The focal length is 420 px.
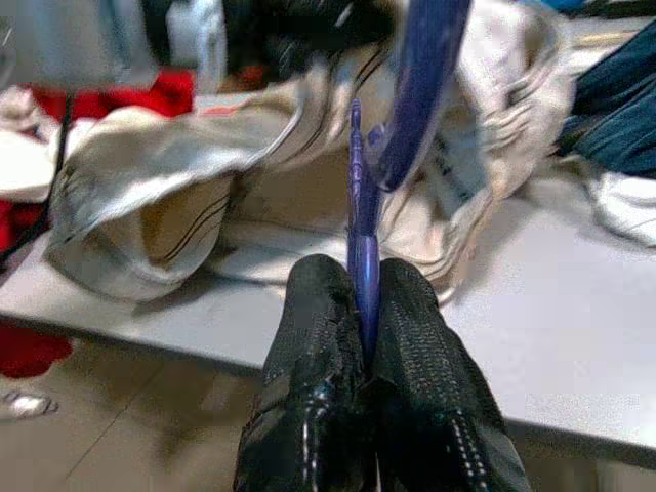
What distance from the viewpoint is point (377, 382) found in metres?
0.063

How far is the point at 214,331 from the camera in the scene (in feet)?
0.862

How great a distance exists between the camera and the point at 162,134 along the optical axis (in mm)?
245

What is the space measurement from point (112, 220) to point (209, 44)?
12.1 centimetres

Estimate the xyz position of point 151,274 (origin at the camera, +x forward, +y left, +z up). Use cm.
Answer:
(27.3, 11.5, -2.1)

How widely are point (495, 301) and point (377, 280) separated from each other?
206 millimetres

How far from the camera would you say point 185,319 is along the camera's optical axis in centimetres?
27.4

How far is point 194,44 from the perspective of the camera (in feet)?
0.676

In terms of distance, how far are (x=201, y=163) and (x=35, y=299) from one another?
0.184 metres

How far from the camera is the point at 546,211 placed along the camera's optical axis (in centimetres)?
34.6

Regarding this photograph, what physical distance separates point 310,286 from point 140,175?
20.4 cm

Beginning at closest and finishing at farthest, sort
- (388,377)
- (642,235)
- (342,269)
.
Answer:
(388,377) < (342,269) < (642,235)

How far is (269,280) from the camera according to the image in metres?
0.296

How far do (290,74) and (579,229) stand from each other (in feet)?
0.808

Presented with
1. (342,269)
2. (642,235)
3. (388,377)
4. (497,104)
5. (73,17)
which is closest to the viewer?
(388,377)

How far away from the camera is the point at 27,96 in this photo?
0.465m

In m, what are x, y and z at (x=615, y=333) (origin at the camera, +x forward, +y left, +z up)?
(0.231, -0.161, -0.051)

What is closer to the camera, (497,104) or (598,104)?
(497,104)

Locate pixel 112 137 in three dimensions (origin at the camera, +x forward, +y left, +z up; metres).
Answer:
(0.242, 0.124, 0.061)

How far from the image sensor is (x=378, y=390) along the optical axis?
0.205 feet

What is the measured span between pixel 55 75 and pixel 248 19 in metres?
0.095

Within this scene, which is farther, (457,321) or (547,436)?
(457,321)

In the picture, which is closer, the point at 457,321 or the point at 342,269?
the point at 342,269
